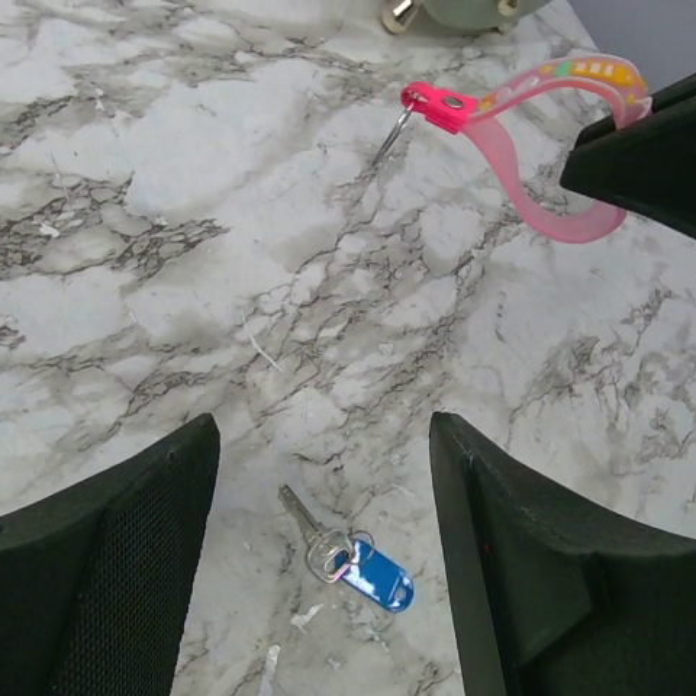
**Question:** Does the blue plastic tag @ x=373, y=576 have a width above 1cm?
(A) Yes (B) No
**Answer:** A

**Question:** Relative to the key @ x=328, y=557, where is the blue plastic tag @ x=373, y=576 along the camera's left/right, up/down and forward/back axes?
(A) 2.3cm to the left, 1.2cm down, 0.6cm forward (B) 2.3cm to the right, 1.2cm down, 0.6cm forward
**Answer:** B

